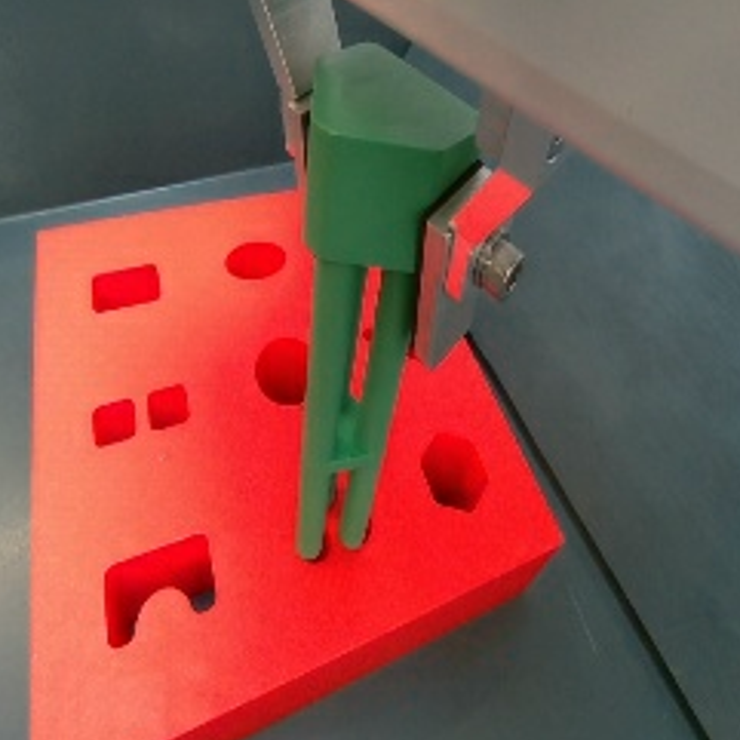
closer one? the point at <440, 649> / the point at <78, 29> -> point at <440, 649>
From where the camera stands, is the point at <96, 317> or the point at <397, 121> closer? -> point at <397, 121>
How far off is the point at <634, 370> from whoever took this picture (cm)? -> 29.1
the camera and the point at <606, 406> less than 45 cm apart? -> Yes
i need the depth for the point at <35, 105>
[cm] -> 32.6
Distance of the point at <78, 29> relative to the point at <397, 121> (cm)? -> 31.9
